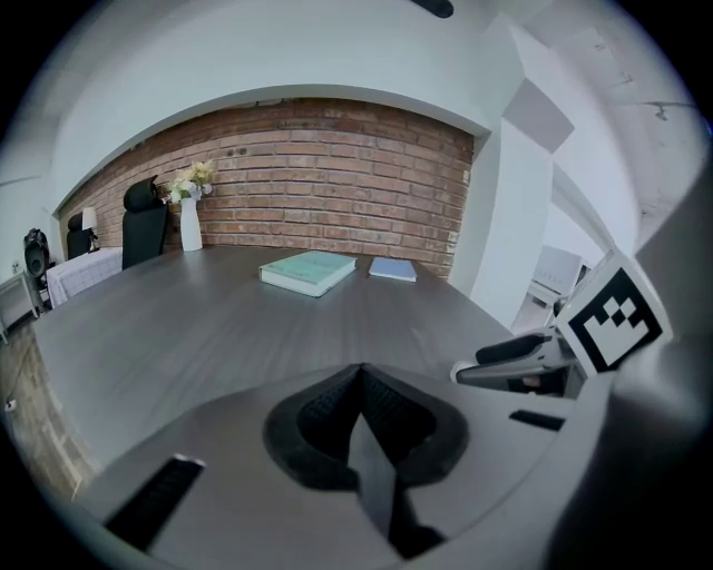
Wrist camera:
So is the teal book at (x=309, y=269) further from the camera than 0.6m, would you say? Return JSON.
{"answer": false}

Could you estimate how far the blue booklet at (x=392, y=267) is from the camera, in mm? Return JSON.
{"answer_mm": 572}

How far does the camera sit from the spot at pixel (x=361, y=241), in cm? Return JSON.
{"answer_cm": 73.8}

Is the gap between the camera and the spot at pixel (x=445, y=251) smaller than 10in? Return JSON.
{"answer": false}

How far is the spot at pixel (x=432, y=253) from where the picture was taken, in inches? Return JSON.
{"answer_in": 30.8}

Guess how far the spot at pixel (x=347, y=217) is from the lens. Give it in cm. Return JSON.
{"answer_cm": 69.6}

